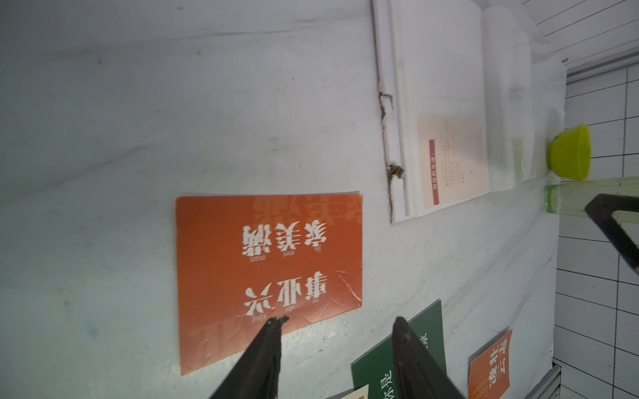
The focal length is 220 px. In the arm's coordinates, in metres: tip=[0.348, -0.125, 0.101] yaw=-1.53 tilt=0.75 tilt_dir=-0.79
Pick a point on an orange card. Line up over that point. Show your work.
Orange card: at (269, 252)
Going straight down, the gripper lands at: (265, 274)
Offset right in the image ≈ 0.004 m
Offset up in the image ≈ 0.015 m
Image right, in the arm's axes = (cos(yaw), sin(yaw)) = (cos(-1.53), sin(-1.53)) = (0.041, -0.999)
Image up, in the arm's axes = (-sin(yaw), cos(yaw)) = (0.999, 0.041)
Move = offset right × image right + offset up × image up = 0.004 × (0.041, -0.999) + 0.015 × (0.999, 0.041) = (0.015, -0.003) m
Target = tip + move = (0.348, -0.125) + (0.015, -0.003) = (0.363, -0.128) m
Distance to move = √(0.015² + (-0.003)²) = 0.015 m
Already lined up (within 0.02 m)? 0.015 < 0.02, so yes
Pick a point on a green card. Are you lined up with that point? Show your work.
Green card: at (371, 369)
Going straight down, the gripper lands at: (265, 274)
Offset right in the image ≈ 0.106 m
Offset up in the image ≈ -0.104 m
Image right, in the arm's axes = (cos(yaw), sin(yaw)) = (cos(-1.53), sin(-1.53)) = (0.041, -0.999)
Image up, in the arm's axes = (-sin(yaw), cos(yaw)) = (0.999, 0.041)
Move = offset right × image right + offset up × image up = 0.106 × (0.041, -0.999) + (-0.104) × (0.999, 0.041) = (-0.100, -0.110) m
Target = tip + move = (0.348, -0.125) + (-0.100, -0.110) = (0.248, -0.235) m
Distance to move = √((-0.100)² + (-0.110)²) = 0.149 m
Lined up (within 0.02 m)? 0.149 ≥ 0.02, so no
